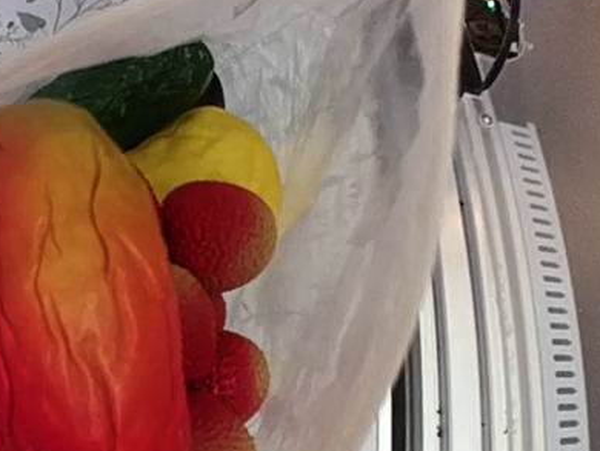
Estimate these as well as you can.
### What depth does the camera see the surface at (431, 448) at in m? Format: JSON
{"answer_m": 0.270}

### Work out how far the surface at (303, 79) is from the surface at (431, 448). I need it in m. Format: JSON
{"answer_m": 0.256}

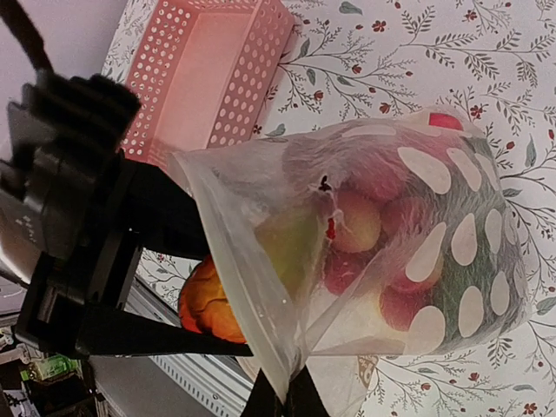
### What depth does the camera see the surface at (202, 292) at in m? Format: JSON
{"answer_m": 0.126}

### Work out how far the surface at (170, 134) is from the surface at (69, 17). I need it in m. Format: JSON
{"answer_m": 0.465}

